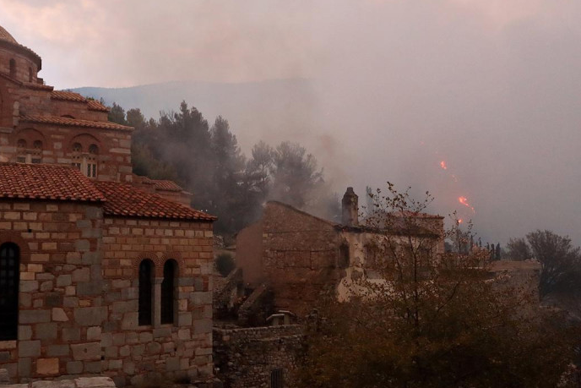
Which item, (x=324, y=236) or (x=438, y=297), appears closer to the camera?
(x=438, y=297)

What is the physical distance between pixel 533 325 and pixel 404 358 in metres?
4.35

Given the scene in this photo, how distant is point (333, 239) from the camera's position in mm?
28443

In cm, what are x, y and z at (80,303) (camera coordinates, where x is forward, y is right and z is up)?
(1263, -508, -265)

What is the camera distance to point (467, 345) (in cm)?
1421

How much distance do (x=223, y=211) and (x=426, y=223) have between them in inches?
1014

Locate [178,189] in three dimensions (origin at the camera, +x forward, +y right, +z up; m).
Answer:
(29.38, -6.20, 0.19)

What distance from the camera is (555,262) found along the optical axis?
44813mm

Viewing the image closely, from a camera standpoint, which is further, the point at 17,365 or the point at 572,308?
the point at 572,308

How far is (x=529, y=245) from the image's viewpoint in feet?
166

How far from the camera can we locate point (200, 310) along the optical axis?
1553 cm

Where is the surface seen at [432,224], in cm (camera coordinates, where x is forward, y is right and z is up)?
(2947, 751, -168)

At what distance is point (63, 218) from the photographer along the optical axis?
1258 centimetres

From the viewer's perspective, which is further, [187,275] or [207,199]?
[207,199]

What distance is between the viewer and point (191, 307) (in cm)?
1538

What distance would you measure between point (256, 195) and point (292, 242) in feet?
79.9

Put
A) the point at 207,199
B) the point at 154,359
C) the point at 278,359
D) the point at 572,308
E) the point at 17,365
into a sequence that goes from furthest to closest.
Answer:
1. the point at 207,199
2. the point at 572,308
3. the point at 278,359
4. the point at 154,359
5. the point at 17,365

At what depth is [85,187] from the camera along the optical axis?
13547 millimetres

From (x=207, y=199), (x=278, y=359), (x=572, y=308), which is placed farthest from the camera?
(x=207, y=199)

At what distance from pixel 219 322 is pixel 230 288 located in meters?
2.94

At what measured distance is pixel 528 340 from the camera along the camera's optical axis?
15532 mm

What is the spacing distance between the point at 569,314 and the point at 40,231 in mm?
33408

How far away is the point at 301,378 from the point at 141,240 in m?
6.20
